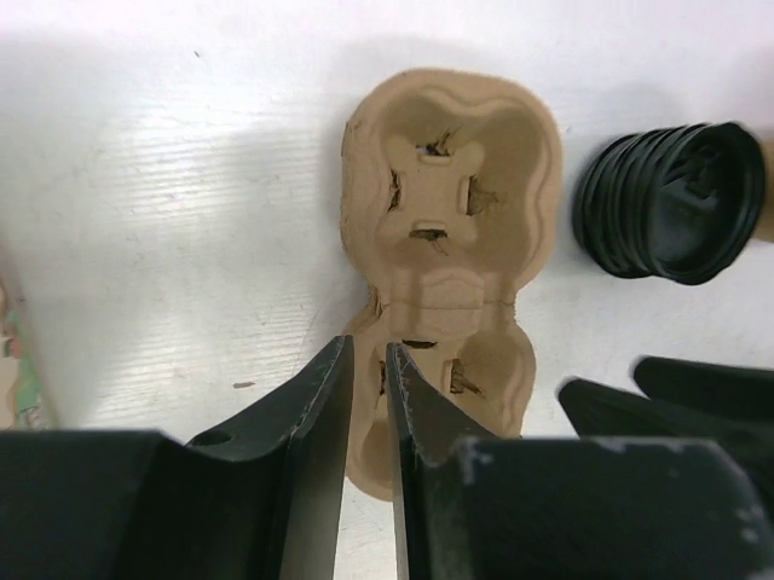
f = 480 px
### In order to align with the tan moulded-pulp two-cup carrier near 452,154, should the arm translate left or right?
Right.

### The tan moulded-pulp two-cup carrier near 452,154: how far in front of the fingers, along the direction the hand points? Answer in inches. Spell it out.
Six inches.

